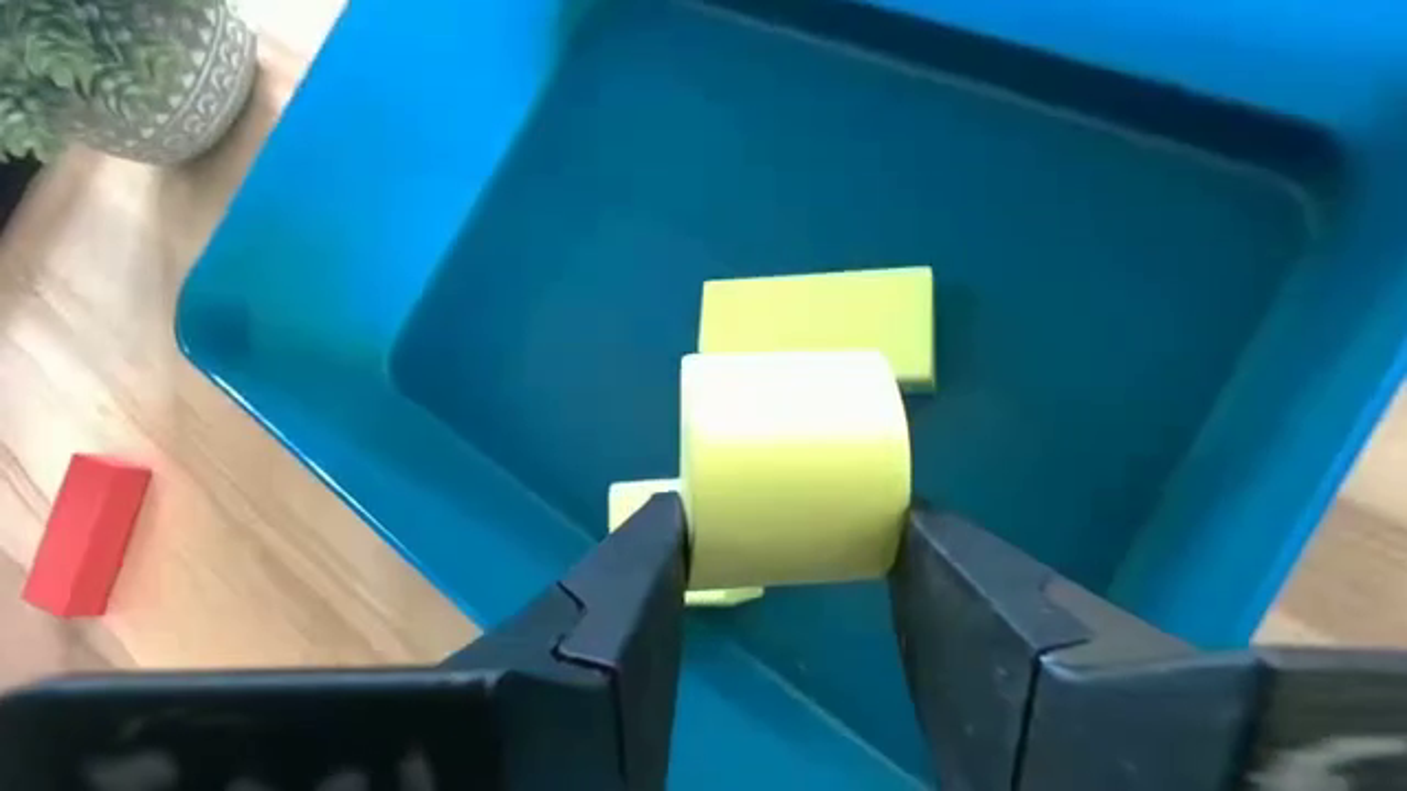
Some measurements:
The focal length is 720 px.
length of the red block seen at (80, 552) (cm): 6.0
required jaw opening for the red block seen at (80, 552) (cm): 3.0
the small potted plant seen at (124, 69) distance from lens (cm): 24.8
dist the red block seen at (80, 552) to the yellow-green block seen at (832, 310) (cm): 30.4
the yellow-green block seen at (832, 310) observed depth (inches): 7.2
